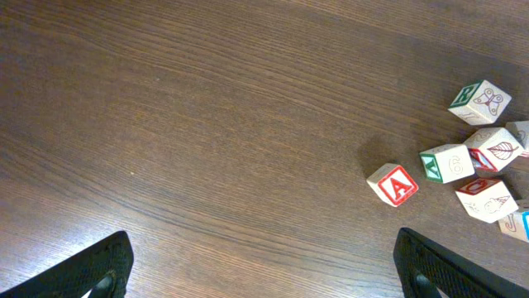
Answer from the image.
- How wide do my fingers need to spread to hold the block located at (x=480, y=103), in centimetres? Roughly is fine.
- approximately 4 centimetres
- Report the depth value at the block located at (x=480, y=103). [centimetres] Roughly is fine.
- approximately 25 centimetres
